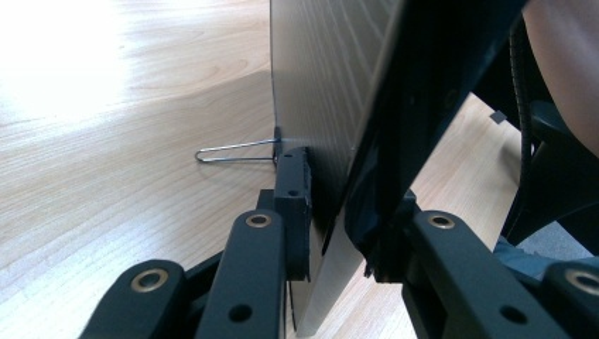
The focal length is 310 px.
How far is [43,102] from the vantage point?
24.1cm

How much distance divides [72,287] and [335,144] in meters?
0.192

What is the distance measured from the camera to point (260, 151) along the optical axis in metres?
0.295

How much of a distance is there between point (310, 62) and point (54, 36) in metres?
0.301

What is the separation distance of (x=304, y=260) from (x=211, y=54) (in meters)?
0.328

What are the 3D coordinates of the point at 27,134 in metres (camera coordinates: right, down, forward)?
(-0.199, -0.025, 0.222)

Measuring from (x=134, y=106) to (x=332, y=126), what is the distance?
250 mm

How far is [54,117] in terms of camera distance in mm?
237

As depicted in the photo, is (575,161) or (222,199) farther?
(575,161)

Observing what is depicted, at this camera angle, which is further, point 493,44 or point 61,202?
point 61,202

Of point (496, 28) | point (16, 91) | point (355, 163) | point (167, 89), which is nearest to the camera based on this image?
point (496, 28)

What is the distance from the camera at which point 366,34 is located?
57 millimetres

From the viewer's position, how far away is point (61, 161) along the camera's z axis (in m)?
0.220

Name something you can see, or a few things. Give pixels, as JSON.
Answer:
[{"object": "thin wire clip", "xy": [233, 151]}]

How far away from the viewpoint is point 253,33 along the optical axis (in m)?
0.414

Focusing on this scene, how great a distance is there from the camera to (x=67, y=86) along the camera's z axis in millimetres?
258

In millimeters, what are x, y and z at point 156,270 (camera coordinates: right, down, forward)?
(-29, 21, 62)

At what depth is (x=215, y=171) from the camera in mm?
263
